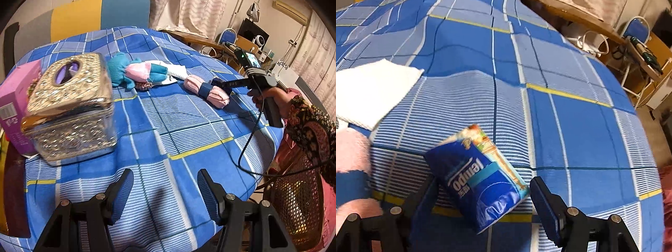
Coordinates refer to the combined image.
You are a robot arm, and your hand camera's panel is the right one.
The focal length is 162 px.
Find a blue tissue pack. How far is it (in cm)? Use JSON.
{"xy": [480, 174], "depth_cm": 11.1}
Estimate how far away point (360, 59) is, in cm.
20.9
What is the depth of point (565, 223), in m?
0.066
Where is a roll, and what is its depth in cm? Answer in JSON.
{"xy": [349, 158], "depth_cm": 9.3}
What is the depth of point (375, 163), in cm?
13.1
